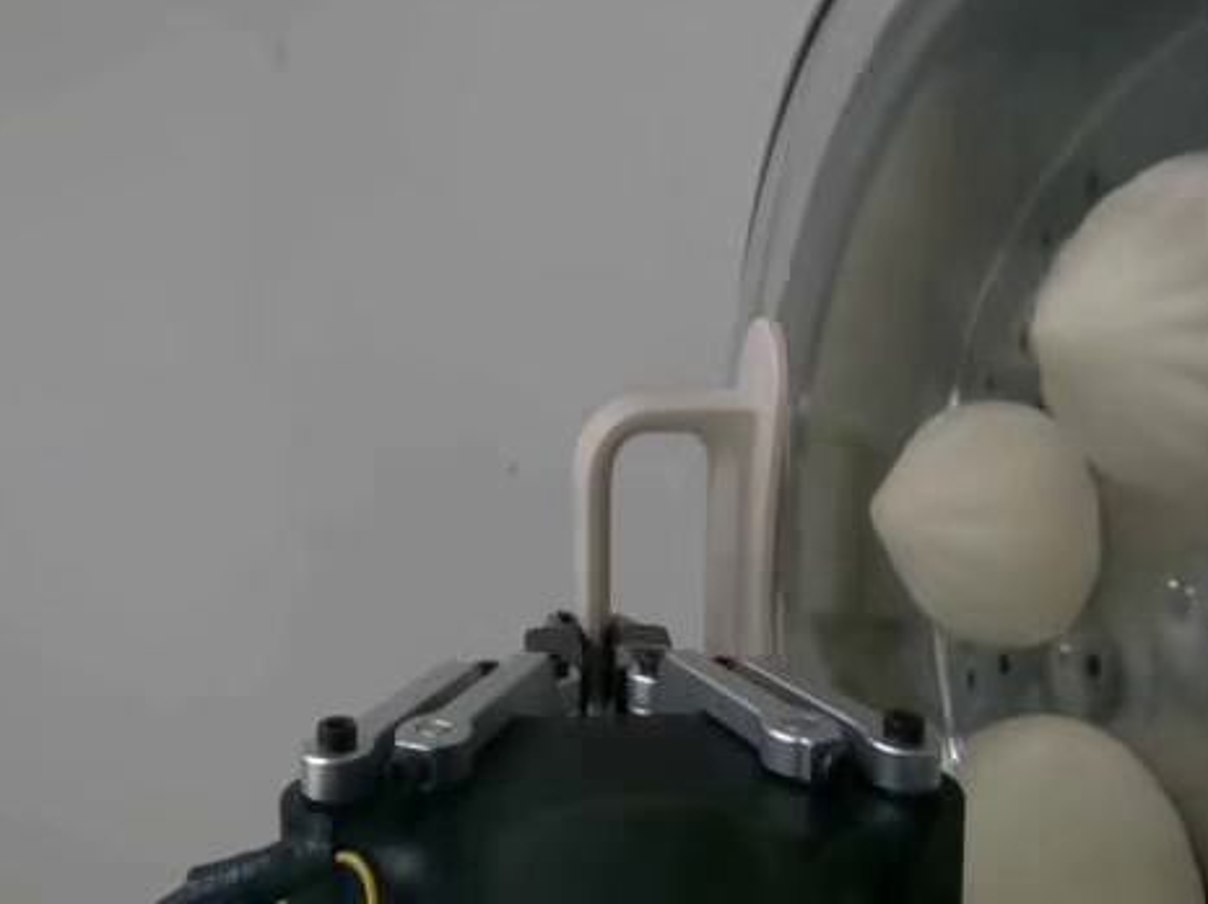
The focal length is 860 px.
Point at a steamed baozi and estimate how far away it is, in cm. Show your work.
Position in the image: (985, 520)
Endpoints: (940, 413), (1051, 636)
Span in the image = √((1051 - 940)² + (636 - 413)²) = 249 px
Actual span ≈ 7.3 cm
Distance = focal length · actual span / span in the image = 860 · 7.3 / 249 = 25.2 cm
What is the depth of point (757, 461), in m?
0.207
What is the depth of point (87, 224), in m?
0.470
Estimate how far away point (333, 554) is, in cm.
51.8
